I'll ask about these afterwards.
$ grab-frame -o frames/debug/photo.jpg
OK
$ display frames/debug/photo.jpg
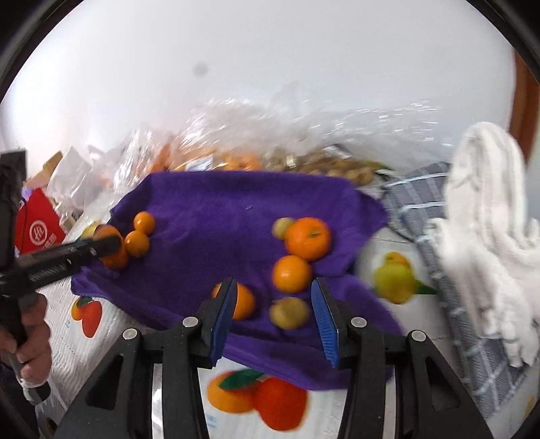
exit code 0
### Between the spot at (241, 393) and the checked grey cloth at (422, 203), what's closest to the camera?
Should be the spot at (241, 393).

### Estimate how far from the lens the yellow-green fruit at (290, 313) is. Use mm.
Somewhere near 151 mm.

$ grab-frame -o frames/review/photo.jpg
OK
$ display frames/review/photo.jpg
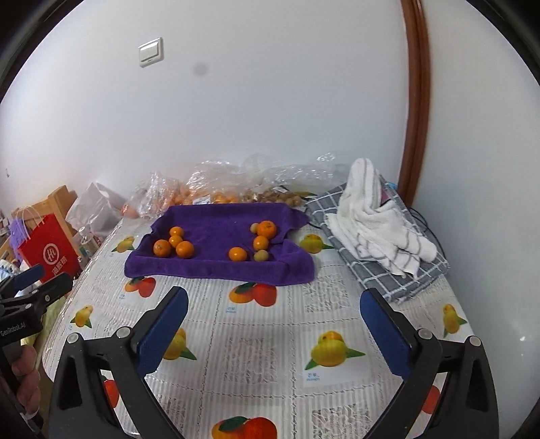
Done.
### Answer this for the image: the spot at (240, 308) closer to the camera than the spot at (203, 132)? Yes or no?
Yes.

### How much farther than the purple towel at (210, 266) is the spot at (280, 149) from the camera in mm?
About 207 mm further away.

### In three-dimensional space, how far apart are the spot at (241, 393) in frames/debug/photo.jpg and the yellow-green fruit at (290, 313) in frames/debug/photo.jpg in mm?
Best guess: 81 mm.

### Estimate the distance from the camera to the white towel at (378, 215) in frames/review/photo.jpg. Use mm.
The depth is 353 mm.

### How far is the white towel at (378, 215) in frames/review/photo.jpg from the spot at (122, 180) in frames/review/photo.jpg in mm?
846 mm or so.

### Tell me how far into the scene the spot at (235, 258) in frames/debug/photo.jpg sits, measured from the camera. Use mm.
Depth: 216 mm.

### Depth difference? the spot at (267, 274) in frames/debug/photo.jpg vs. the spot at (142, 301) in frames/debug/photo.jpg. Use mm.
Looks like 48 mm.

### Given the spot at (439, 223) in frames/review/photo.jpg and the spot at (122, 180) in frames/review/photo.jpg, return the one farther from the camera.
The spot at (122, 180) in frames/review/photo.jpg is farther.

